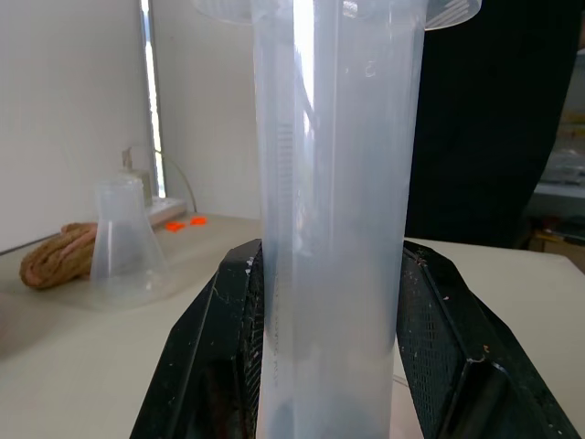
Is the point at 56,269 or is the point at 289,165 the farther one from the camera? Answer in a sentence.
The farther one is the point at 56,269.
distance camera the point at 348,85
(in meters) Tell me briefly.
0.074 m or so.
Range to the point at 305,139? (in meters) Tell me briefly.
0.077 m.
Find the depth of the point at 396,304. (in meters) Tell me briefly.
About 0.090 m.
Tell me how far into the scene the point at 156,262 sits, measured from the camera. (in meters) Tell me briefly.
Around 0.406 m.
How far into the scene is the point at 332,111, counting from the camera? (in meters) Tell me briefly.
Close to 0.075 m.
